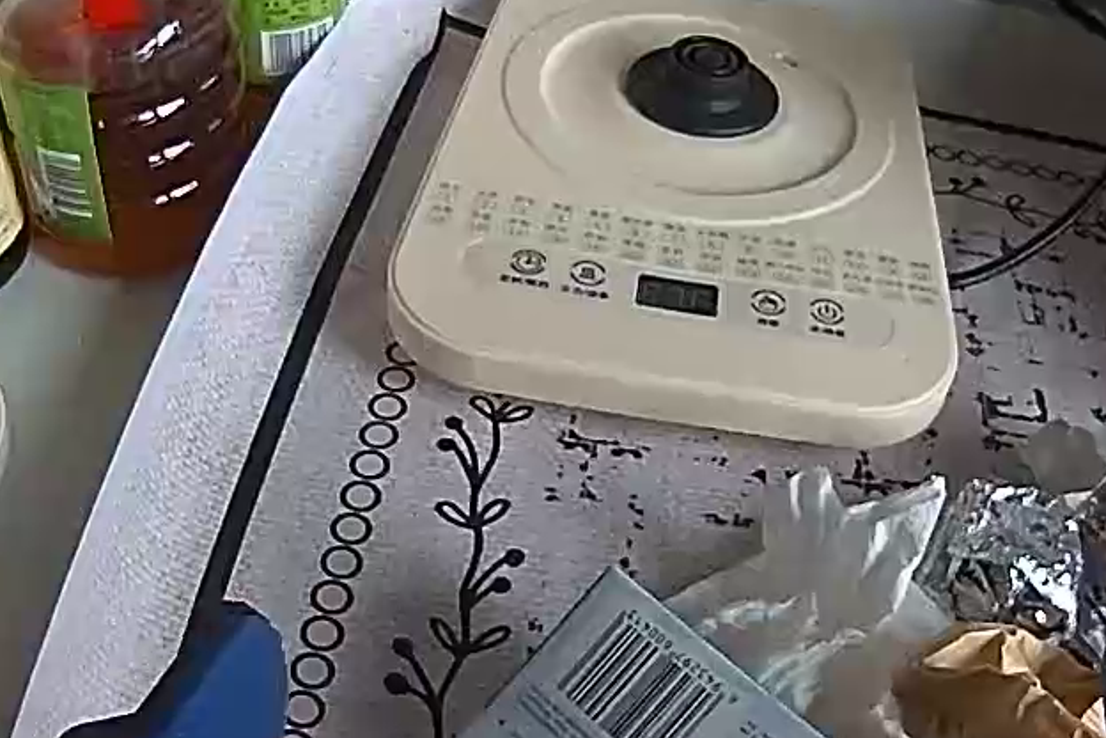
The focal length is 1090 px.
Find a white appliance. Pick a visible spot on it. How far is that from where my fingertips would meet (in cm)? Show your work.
Where the fingertips would meet: pixel (684, 597), depth: about 13.1 cm
White appliance: pixel (672, 211), depth: about 34.7 cm
Ahead = object depth - fingertip depth = 34.7 - 13.1 = 21.6 cm
Right of the fingertips: about -0.4 cm
Down from the fingertips: about -6.7 cm
Distance = sqrt(ahead^2 + right^2 + down^2) = sqrt(21.6^2 + (-0.4)^2 + (-6.7)^2) = 22.6 cm
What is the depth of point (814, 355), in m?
0.31
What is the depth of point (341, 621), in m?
0.26
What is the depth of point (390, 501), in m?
0.29
